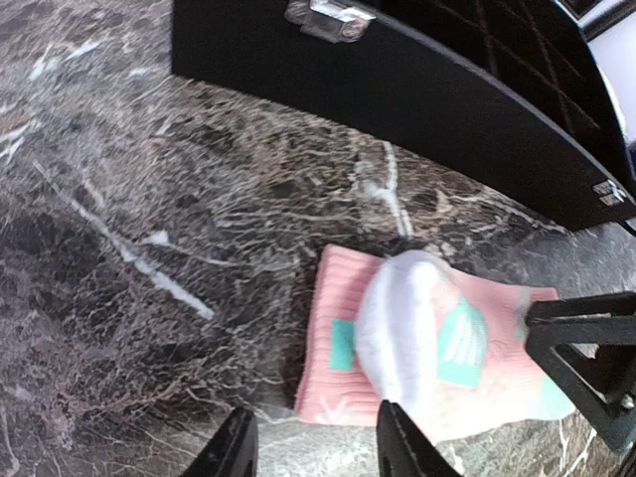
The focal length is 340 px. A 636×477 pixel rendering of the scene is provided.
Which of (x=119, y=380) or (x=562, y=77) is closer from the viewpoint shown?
(x=119, y=380)

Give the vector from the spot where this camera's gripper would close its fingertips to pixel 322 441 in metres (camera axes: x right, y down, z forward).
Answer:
(0.004, 0.045, 0.054)

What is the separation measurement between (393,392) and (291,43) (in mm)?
154

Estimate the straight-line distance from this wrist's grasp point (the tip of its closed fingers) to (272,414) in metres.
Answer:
0.060

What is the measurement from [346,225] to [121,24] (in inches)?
7.04

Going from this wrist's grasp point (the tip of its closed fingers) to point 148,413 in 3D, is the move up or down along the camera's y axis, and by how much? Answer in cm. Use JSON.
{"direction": "down", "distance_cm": 2.3}

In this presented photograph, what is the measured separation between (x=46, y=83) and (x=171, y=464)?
20.1 cm

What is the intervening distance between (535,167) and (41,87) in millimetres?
294

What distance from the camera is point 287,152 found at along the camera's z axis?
0.171 metres

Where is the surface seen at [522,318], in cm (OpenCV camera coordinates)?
(13.4, 5.0, 18.4)

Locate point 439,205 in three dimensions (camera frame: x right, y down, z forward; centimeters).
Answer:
(8.0, -2.1, 19.9)

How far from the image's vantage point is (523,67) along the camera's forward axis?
19.1 cm

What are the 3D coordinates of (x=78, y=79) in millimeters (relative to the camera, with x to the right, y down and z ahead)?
(-124, -86, 139)

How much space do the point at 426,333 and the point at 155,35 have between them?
0.695ft

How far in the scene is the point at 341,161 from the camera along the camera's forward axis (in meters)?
0.181

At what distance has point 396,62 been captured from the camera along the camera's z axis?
0.132 metres

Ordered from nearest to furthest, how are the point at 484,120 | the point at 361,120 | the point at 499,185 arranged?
1. the point at 484,120
2. the point at 361,120
3. the point at 499,185

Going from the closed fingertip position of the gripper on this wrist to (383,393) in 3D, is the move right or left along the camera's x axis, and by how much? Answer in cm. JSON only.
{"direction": "right", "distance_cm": 2.8}

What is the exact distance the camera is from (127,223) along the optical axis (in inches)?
5.39

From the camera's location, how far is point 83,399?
11.3 centimetres

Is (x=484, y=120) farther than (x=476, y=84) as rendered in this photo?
Yes

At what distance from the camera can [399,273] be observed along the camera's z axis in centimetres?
14.7

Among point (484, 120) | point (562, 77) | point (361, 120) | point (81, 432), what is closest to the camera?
point (81, 432)

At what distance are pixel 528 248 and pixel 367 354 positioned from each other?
17.3 centimetres

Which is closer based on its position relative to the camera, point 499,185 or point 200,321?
point 200,321

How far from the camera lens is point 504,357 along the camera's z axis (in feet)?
0.558

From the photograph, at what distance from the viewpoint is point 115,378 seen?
121 millimetres
